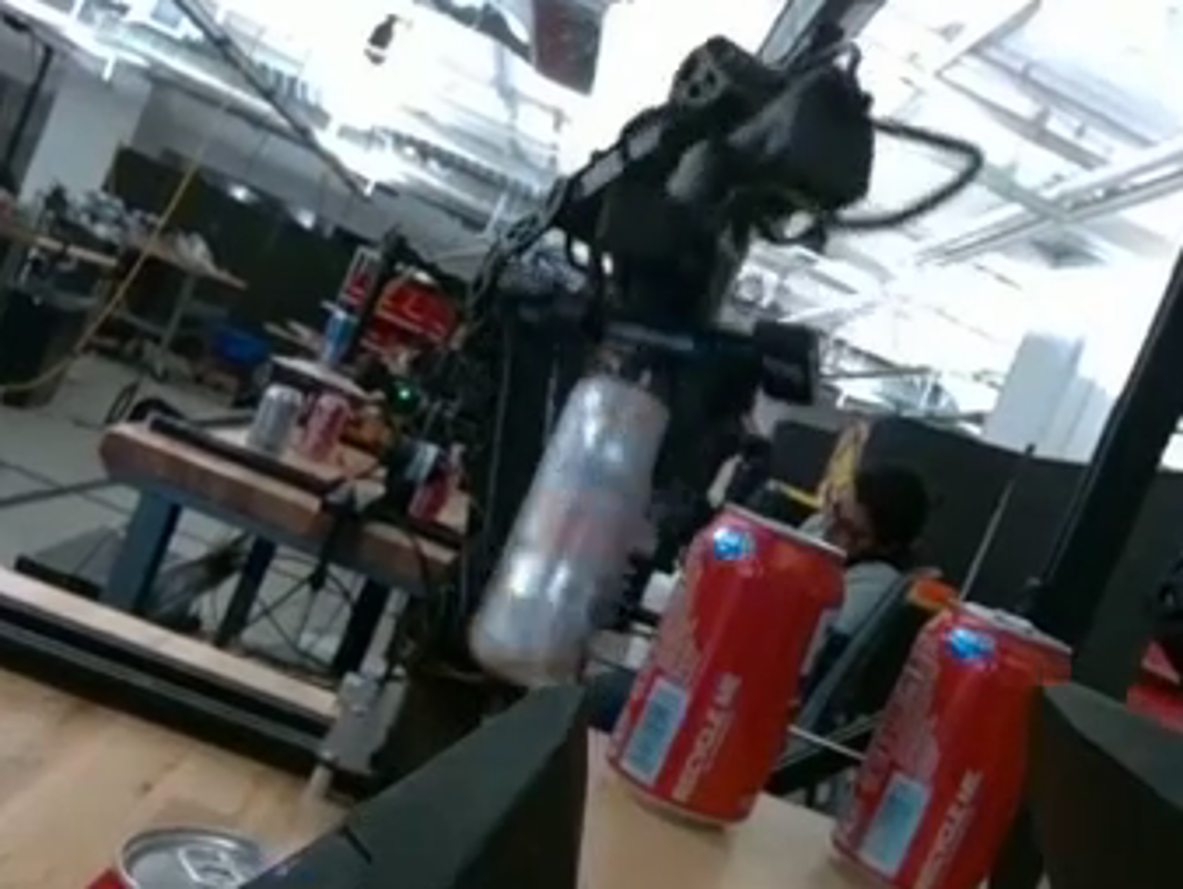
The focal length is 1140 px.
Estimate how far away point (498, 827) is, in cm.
7.6
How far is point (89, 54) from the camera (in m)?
5.185
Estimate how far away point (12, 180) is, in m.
5.115
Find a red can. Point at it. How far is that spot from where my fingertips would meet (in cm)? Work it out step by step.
Where the fingertips would meet: pixel (820, 740), depth ≈ 11.0 cm
Red can: pixel (757, 589), depth ≈ 44.4 cm
Forward = object depth - fingertip depth = 44.4 - 11.0 = 33.4 cm
Right of the fingertips ≈ 0.7 cm
Down from the fingertips ≈ 0.0 cm
Total distance = √(forward² + right² + down²) = √(33.4² + 0.7² + 0.0²) = 33.4 cm
